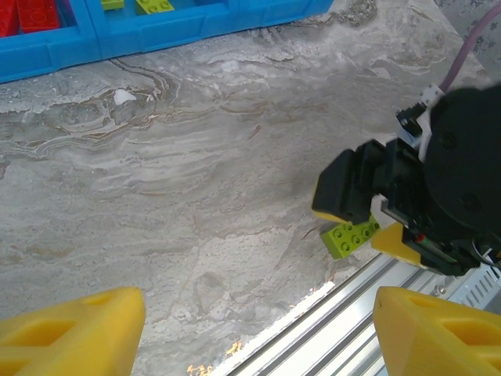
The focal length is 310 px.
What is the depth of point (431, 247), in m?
0.226
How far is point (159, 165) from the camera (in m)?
0.314
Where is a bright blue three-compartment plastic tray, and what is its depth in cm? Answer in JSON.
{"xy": [92, 34], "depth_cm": 27.7}
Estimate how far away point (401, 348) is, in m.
0.077
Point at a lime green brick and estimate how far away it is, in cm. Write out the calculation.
Position in the image: (345, 238)
Edges: (327, 248), (378, 223)
Size in the image = sqrt((378 - 327)^2 + (248 - 223)^2) = 57 px
True size ≈ 6.6 cm
Distance = focal length * true size / size in the image = 310 * 6.6 / 57 = 35.9 cm
